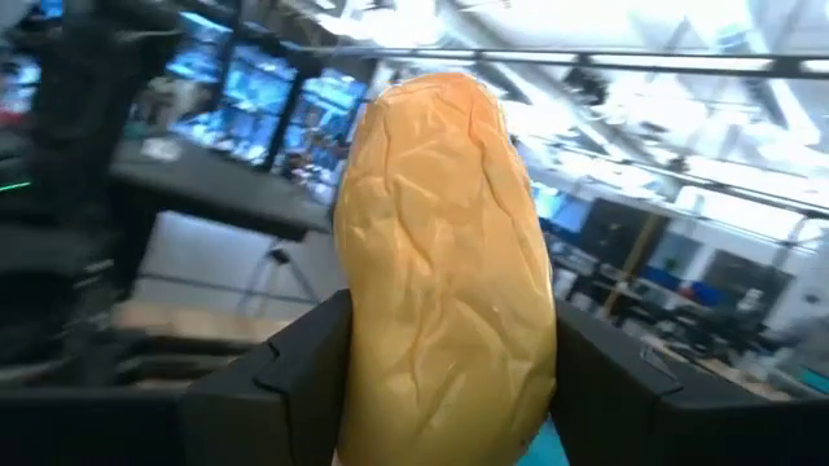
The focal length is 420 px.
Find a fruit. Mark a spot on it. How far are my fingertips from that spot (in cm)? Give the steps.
Where the fingertips would meet: pixel (451, 307), depth ≈ 10.9 cm
Fruit: pixel (447, 259), depth ≈ 8.9 cm
Forward = object depth - fingertip depth = 8.9 - 10.9 = -2.0 cm
Right of the fingertips ≈ -0.3 cm
Down from the fingertips ≈ -1.4 cm
Straight-line distance = sqrt(forward^2 + right^2 + down^2) = sqrt((-2.0)^2 + (-0.3)^2 + (-1.4)^2) = 2.5 cm
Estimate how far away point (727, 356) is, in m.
2.46
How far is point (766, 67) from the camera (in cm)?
257.3
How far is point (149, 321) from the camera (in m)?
0.57
